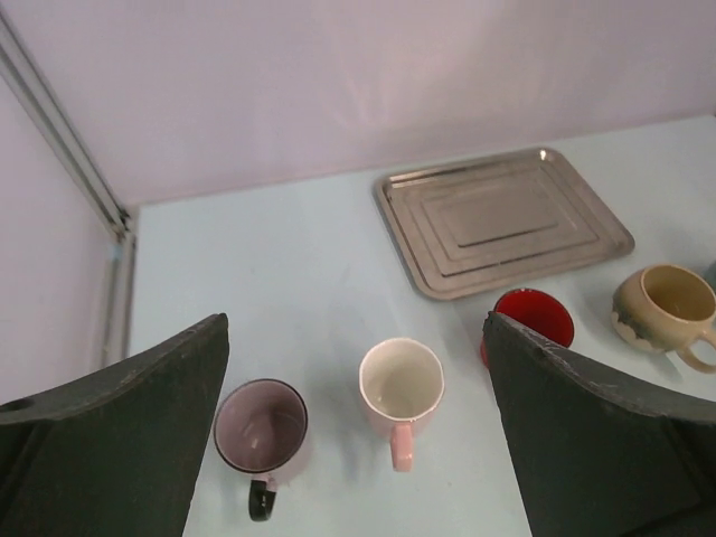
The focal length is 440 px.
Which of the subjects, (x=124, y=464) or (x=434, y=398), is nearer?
(x=124, y=464)

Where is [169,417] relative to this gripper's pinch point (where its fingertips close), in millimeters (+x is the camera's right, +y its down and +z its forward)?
(-44, 17, -46)

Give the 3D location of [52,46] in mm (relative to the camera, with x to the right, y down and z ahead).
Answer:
(-363, -264, 507)

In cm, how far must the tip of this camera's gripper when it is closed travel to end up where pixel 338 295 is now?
45.4

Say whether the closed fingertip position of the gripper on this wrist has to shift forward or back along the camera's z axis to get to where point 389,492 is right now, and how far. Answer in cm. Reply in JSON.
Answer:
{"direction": "forward", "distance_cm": 30.8}

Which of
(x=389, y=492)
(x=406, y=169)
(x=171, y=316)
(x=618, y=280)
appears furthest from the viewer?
(x=406, y=169)

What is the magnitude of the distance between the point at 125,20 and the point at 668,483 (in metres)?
0.635

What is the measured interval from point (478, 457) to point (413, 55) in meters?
0.537

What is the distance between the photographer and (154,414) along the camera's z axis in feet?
0.314

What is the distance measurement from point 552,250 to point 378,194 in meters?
0.280

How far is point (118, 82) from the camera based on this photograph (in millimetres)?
556

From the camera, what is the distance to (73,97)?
1.830 ft

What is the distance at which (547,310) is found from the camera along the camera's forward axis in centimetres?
51.1

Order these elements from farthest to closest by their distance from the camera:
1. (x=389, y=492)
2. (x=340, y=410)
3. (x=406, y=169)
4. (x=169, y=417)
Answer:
(x=406, y=169)
(x=340, y=410)
(x=389, y=492)
(x=169, y=417)

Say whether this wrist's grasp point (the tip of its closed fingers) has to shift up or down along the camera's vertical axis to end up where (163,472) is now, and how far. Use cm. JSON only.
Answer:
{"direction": "down", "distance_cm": 2.9}

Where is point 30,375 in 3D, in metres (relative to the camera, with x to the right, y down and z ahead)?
(-0.348, 0.108, 0.454)

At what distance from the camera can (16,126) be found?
0.513 metres

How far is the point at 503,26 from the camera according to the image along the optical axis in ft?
2.043

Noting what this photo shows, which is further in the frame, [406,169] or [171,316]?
[406,169]

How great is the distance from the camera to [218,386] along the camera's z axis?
0.139 meters

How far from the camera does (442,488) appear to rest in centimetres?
46.1

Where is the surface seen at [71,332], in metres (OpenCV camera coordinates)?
(-0.364, 0.076, 0.541)

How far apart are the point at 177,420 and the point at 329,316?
47.6 centimetres

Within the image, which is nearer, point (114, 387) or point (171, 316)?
point (114, 387)

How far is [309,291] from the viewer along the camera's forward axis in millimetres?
606

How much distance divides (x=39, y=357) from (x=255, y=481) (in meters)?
0.285

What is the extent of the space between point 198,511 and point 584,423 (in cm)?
47.4
